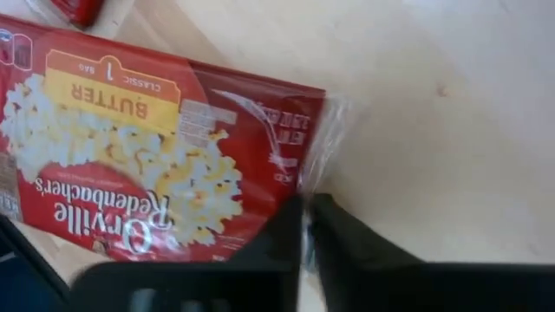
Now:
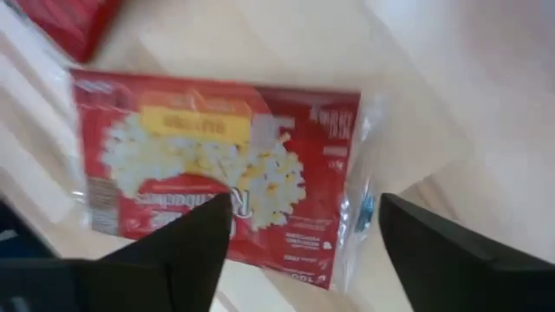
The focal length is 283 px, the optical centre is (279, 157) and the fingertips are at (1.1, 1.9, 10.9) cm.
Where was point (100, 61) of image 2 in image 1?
[96, 30]
